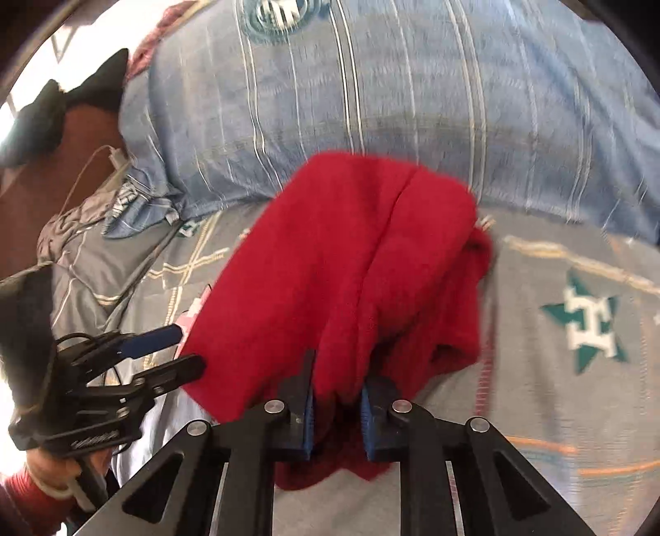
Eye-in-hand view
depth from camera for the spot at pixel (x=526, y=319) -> It's 0.147 meters away.
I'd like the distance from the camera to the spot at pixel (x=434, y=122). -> The spot at pixel (x=434, y=122) sits about 0.240 meters away.
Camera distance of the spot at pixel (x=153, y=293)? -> It's 0.324 meters away.
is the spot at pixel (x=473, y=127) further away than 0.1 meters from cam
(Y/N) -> Y
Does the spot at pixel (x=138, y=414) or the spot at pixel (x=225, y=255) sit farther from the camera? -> The spot at pixel (x=225, y=255) is further away.
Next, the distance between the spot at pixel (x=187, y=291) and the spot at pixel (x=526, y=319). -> That's roughly 0.367 meters.
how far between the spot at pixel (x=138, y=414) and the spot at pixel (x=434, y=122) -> Straight line: 0.384 meters.
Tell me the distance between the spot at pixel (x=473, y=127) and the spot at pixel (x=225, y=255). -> Approximately 0.360 meters.
